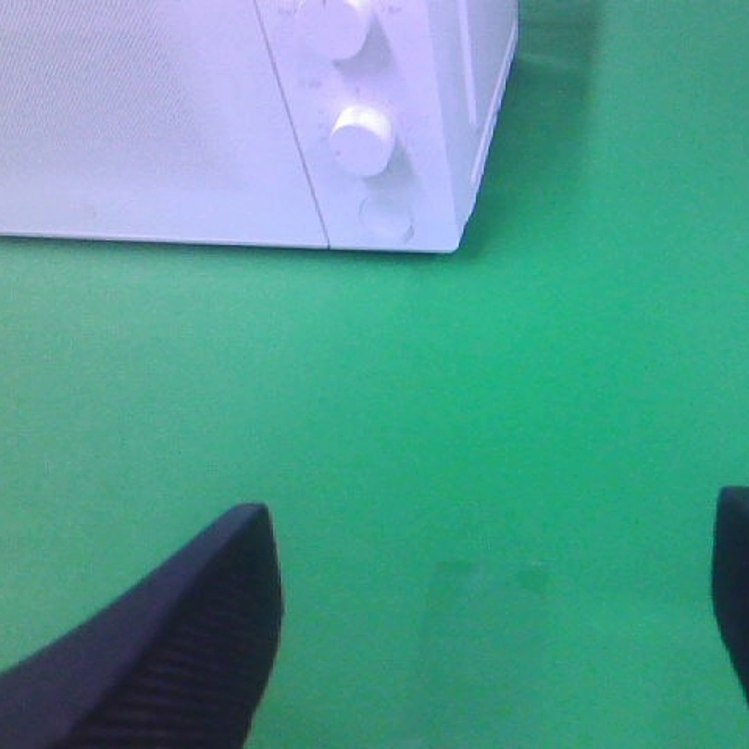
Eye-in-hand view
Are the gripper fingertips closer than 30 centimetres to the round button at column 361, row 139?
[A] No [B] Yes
A
